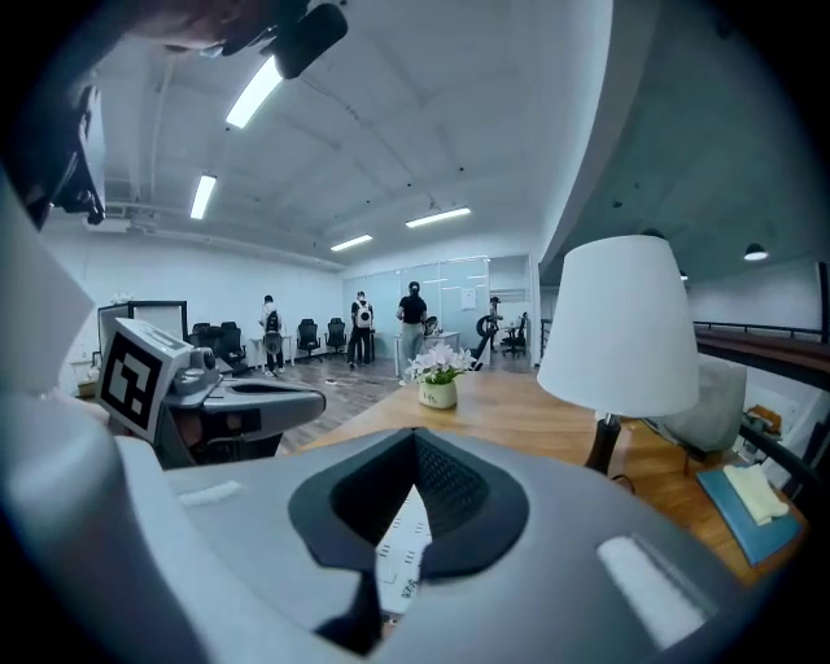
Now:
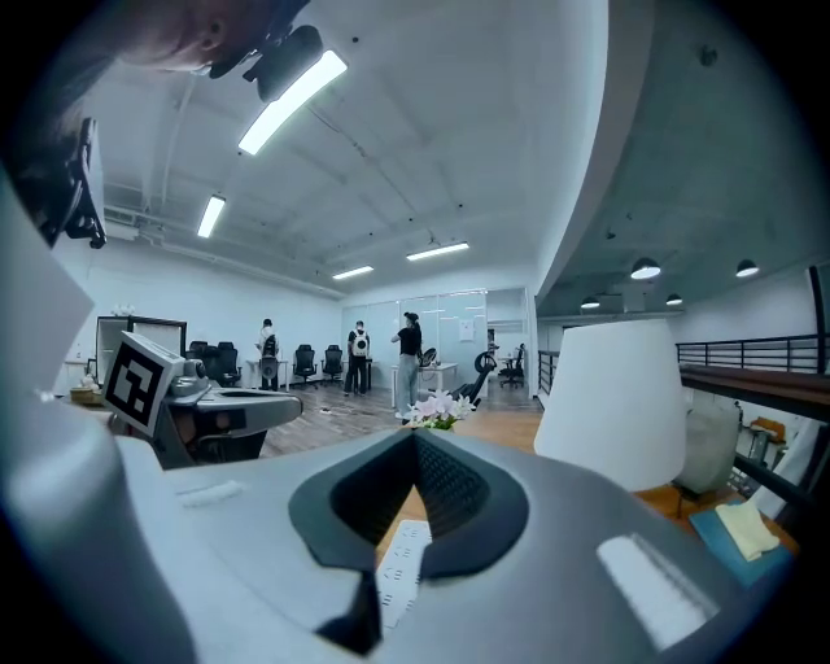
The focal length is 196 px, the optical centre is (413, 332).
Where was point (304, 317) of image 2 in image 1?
[304, 291]
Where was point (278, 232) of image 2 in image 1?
[272, 207]
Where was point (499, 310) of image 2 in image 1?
[502, 278]
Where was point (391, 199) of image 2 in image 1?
[387, 164]
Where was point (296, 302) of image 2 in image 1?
[295, 277]
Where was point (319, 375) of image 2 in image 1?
[323, 348]
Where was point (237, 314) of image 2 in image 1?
[237, 291]
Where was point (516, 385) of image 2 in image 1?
[518, 354]
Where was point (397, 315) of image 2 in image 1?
[398, 286]
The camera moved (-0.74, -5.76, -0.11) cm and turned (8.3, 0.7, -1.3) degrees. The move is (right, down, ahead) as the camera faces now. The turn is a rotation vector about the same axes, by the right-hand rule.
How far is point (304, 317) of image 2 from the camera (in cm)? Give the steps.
Match in image 1: (304, 291)
Lens distortion: too large to triangulate
Estimated depth ≈ 506.6 cm
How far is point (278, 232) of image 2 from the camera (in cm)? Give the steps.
Match in image 1: (272, 207)
Lens distortion: too large to triangulate
Estimated depth ≈ 373.5 cm
